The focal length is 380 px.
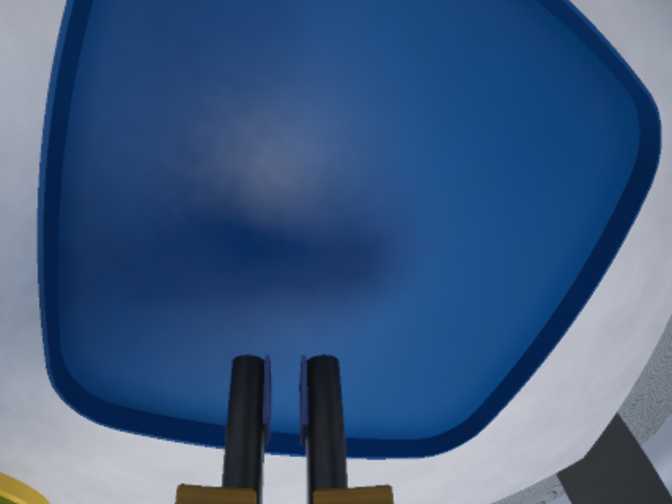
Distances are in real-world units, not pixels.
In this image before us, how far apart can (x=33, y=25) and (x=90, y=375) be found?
0.162 meters

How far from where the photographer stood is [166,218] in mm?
126

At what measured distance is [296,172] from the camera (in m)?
0.130

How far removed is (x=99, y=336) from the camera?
0.144m

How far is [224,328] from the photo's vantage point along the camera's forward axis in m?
0.156

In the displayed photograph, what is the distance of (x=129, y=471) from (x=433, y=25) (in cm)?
31.1

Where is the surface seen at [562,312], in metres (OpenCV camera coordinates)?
(0.139, 0.034, 0.199)

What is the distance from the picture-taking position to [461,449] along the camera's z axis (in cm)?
27.6

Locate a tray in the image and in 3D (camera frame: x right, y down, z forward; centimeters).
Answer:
[323, 164], at (-0.4, -3.1, 13.1)

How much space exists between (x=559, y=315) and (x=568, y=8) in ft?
0.543

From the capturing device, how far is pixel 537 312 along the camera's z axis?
0.660 ft

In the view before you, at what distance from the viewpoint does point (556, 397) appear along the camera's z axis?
27.5 centimetres

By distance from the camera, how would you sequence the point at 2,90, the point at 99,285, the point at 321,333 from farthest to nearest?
the point at 321,333
the point at 99,285
the point at 2,90

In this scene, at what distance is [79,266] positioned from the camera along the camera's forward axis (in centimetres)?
12.6

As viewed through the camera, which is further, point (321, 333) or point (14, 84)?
point (321, 333)

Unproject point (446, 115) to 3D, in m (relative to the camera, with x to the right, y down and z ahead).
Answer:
(0.042, -0.050, 0.132)

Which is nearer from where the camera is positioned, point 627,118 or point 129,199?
point 129,199

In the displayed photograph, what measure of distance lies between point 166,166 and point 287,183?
43 mm
